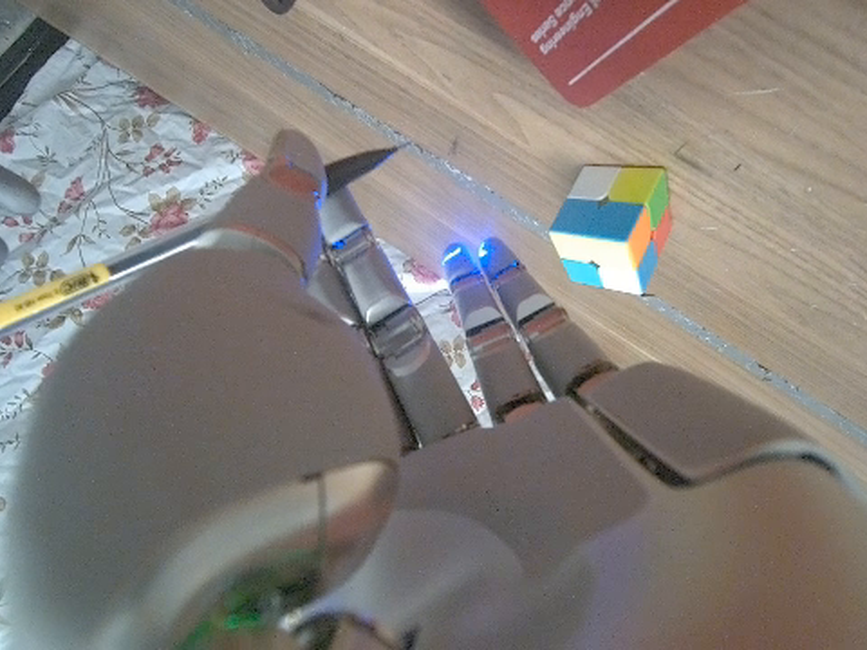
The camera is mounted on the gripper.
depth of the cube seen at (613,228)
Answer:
22.3 centimeters from the camera.
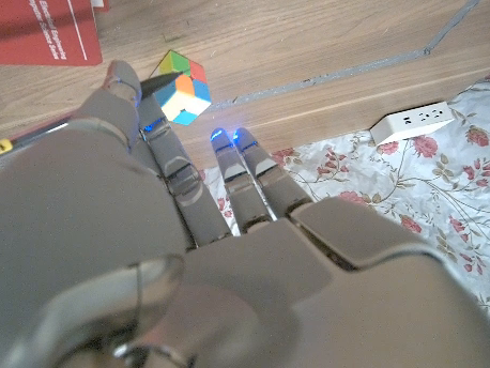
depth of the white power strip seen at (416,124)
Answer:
53.0 centimeters from the camera.
